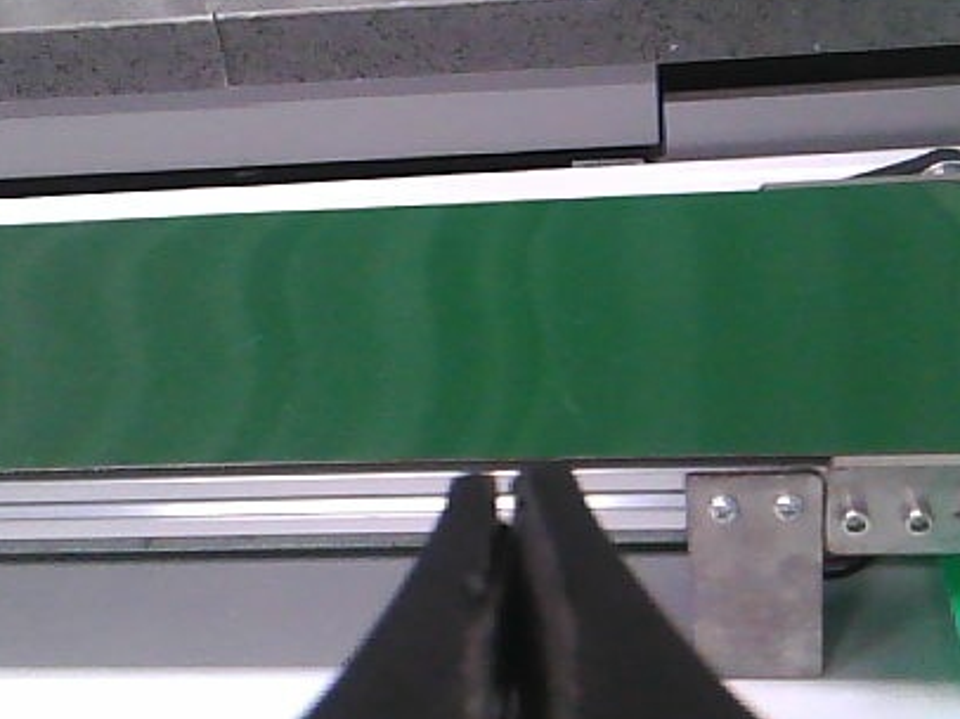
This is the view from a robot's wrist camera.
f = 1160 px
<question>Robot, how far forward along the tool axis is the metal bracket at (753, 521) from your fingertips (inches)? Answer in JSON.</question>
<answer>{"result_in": 6.0}</answer>
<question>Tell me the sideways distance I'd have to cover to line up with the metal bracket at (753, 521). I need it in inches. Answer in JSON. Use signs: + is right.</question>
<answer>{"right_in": 2.3}</answer>
